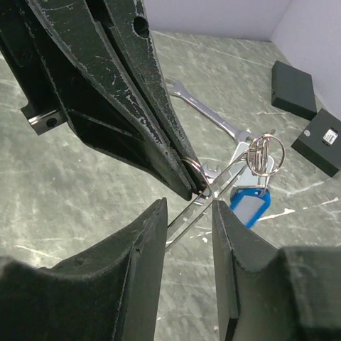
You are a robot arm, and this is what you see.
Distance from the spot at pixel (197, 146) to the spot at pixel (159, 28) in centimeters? 37.8
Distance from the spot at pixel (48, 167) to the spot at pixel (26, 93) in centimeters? 28.0
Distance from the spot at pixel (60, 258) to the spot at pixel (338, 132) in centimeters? 57.9
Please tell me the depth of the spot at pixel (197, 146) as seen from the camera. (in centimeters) 52.9
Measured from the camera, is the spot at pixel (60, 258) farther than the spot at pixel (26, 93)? Yes.
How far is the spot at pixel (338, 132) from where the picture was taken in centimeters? 62.5
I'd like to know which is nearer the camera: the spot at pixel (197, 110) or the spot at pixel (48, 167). spot at pixel (48, 167)
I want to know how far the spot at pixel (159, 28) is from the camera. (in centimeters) 74.7
